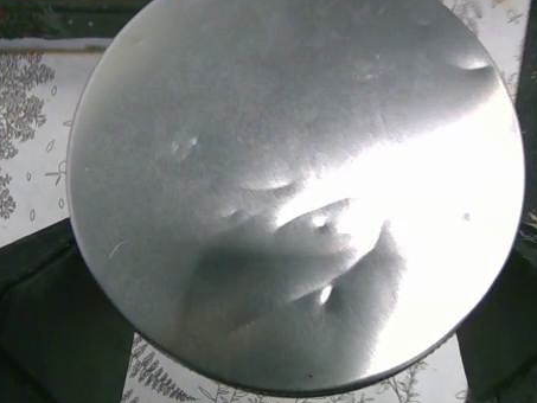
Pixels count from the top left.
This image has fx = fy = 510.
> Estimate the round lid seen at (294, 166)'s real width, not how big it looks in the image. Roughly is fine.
3 inches
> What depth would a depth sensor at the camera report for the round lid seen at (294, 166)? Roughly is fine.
3 inches
